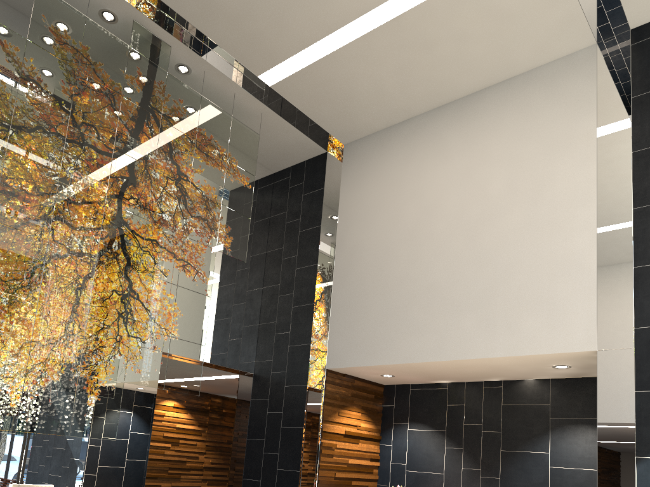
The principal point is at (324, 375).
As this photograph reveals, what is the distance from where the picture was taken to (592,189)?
5223 mm

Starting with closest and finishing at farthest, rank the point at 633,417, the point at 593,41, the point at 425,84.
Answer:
the point at 633,417
the point at 593,41
the point at 425,84

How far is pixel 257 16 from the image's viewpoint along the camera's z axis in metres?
5.46

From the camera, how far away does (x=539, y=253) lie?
215 inches

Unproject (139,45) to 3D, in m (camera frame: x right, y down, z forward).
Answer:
(-1.92, -3.40, 5.65)

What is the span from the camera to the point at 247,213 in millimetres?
6689

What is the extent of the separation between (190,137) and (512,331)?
408cm

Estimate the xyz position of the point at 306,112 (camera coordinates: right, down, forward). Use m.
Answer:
(-0.24, -3.31, 6.89)

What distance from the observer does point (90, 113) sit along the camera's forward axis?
5211mm

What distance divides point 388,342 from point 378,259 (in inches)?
43.5

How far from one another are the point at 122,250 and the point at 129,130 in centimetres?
124

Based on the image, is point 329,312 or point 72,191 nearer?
point 72,191

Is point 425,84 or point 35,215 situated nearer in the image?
point 35,215

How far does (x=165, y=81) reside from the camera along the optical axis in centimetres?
587

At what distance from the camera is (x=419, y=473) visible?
734 centimetres

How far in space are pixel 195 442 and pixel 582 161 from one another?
8011 mm

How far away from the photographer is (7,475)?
5.37 m

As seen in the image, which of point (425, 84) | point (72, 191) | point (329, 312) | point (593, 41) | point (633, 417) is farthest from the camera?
point (329, 312)

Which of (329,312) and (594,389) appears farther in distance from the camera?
(329,312)

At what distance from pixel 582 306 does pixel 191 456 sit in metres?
7.67

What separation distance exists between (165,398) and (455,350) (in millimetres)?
6129

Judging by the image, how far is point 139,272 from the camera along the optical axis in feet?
18.2

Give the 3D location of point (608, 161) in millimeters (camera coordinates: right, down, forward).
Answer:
(2678, -2019, 5172)
